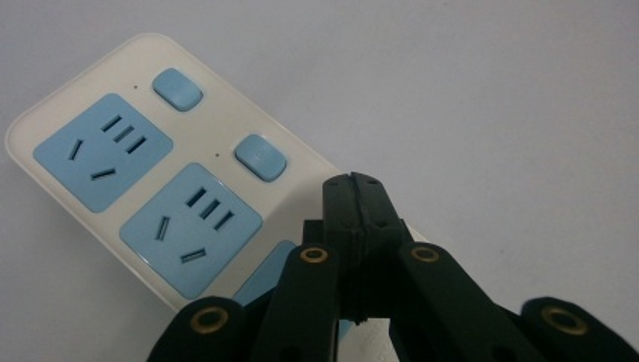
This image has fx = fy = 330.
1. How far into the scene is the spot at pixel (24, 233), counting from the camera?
12.9 cm
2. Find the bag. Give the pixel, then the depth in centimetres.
Not in frame
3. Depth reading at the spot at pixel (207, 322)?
5.6 cm
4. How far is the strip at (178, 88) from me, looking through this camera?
12.2 cm
